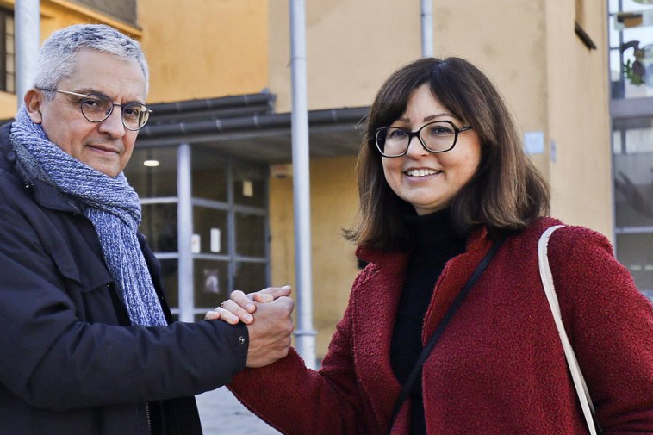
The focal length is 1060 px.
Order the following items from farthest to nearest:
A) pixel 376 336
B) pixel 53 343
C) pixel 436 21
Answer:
pixel 436 21 > pixel 376 336 > pixel 53 343

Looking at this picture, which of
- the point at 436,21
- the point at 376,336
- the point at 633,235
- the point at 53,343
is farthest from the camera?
the point at 633,235

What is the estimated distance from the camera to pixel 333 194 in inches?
618

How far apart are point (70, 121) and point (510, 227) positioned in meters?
1.00

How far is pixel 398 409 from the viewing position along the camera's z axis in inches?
91.6

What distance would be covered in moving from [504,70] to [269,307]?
12.0m

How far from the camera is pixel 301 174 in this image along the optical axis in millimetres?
8009

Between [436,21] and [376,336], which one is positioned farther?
[436,21]

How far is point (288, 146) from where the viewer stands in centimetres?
1496

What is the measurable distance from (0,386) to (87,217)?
1.39 ft

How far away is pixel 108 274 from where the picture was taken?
2295 mm

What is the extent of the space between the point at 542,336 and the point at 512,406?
0.15 meters

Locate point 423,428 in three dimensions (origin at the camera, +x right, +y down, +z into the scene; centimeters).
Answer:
(20, 45, 228)

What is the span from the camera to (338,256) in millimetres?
15682

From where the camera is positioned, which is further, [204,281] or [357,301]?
[204,281]

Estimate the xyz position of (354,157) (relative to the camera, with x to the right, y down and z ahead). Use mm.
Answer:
(398, -862, 15172)

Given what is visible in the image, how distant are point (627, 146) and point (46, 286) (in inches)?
697

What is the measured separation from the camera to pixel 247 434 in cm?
878

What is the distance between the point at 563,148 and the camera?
48.1ft

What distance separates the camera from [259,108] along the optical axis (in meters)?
15.7

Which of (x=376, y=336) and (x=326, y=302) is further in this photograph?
(x=326, y=302)

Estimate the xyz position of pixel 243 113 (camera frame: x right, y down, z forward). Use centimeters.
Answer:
(-123, -154, 1560)

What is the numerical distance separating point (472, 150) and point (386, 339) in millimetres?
467
